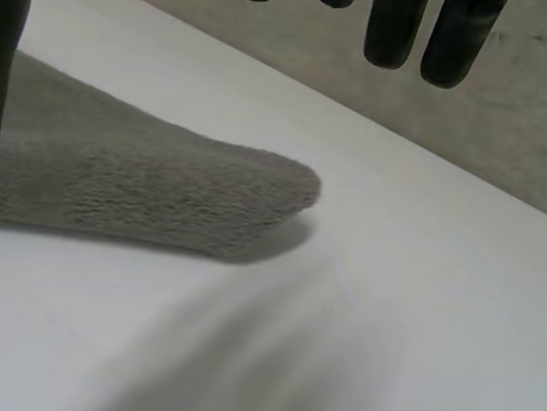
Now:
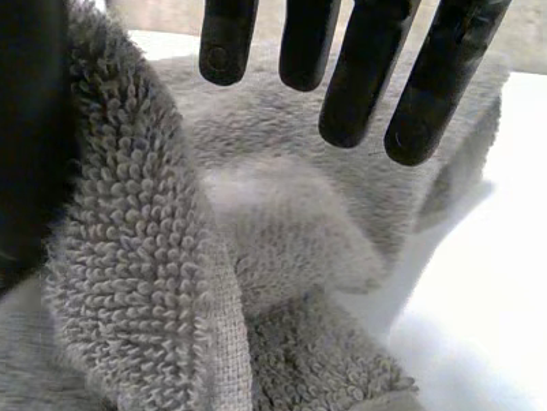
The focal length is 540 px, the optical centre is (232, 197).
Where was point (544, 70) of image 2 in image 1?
[464, 165]
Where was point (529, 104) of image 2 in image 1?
[443, 195]
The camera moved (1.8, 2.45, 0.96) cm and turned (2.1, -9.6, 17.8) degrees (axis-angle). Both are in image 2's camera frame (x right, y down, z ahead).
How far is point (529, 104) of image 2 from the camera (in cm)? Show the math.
Match in image 1: (443, 195)
Lens distortion: small
Without the rotation = (443, 195) rotated by (-2.1, 9.6, -17.8) degrees = (545, 131)
Disparity in y = 131 - 104 = 27 px
Pixels from centre = 131 - 197 = -66 px
Depth = (focal length * move down - pixels from centre * move ahead) / disparity = (540 * 2.45 - (-66) * 0.96) / 27 = (1323 - (-63.36)) / 27 = 1386.36 / 27 = 51.3 cm
